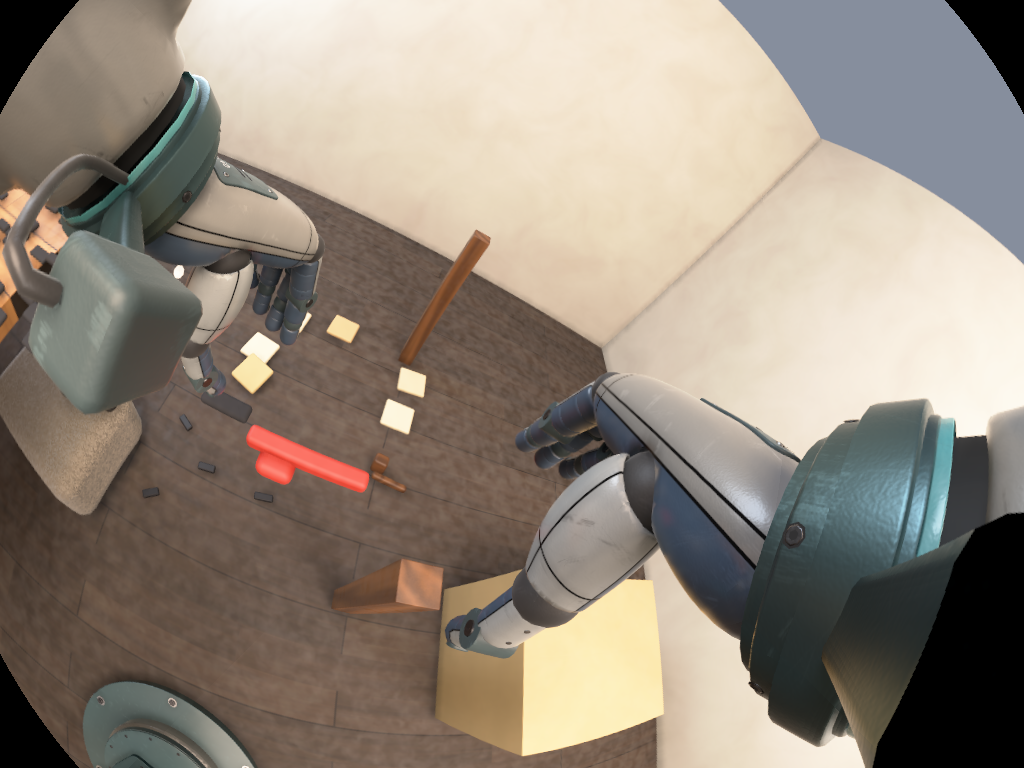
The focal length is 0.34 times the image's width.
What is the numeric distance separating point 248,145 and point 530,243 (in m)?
2.10

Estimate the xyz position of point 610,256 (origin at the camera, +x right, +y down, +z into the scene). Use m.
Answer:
(0.658, -0.851, 2.161)

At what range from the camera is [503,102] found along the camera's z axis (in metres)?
1.46

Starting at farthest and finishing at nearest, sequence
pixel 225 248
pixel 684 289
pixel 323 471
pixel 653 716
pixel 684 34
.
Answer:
pixel 684 289, pixel 684 34, pixel 653 716, pixel 323 471, pixel 225 248

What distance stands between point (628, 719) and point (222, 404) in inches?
42.37

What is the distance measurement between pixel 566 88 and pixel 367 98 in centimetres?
111.3

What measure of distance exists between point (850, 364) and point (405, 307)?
2137 millimetres

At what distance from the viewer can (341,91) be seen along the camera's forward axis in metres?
1.33

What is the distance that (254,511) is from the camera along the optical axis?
0.78 m

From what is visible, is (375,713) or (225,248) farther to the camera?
(375,713)

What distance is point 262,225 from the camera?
0.10 meters

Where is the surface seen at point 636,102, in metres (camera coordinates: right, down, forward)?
(0.692, -1.564, 1.407)

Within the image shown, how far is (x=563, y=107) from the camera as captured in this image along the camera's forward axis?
1.47 m

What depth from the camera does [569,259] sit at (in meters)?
2.19

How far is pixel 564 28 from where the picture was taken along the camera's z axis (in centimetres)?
112.0

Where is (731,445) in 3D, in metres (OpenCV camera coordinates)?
(0.045, 0.013, 0.062)

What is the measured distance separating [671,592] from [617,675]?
2.994 ft

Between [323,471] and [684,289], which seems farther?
[684,289]

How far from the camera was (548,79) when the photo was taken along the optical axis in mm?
1356

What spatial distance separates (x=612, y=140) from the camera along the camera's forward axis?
1.60 metres

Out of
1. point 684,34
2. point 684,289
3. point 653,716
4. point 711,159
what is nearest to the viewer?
point 653,716

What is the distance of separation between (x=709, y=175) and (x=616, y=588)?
226.0 centimetres

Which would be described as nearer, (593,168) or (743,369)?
(743,369)
